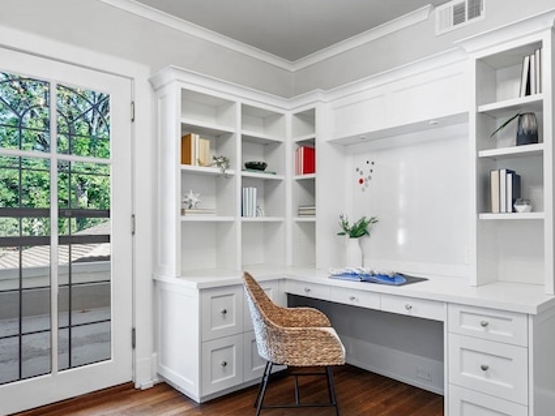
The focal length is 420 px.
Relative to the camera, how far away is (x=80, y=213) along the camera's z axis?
2941 mm

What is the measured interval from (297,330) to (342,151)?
1.77 metres

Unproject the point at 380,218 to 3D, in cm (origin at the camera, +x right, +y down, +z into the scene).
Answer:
(82, 8, 323)

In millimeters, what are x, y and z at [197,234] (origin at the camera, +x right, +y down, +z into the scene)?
(-620, 215, 3434)

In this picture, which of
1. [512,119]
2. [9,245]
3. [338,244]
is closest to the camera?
[512,119]

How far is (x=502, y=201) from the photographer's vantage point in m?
2.22

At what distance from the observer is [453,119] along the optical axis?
104 inches

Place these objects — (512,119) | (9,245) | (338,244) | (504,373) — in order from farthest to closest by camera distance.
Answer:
(338,244)
(9,245)
(512,119)
(504,373)

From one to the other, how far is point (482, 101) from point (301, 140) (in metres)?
1.60

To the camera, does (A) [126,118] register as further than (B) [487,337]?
Yes

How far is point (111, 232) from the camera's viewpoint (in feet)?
10.0

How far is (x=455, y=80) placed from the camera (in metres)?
2.54

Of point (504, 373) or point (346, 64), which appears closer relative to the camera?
point (504, 373)

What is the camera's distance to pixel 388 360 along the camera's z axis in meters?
3.07

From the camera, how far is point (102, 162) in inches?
120

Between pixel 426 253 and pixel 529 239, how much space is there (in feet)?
2.40

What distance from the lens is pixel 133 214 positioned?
10.3 ft

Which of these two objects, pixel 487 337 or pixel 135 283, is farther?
pixel 135 283

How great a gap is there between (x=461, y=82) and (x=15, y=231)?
2.87 metres

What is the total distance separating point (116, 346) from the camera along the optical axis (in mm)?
3037

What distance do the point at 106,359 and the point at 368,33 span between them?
315 cm

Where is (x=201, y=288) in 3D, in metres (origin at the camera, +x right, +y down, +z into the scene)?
(-0.48, 0.53, 2.75)

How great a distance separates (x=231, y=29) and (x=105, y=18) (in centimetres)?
91
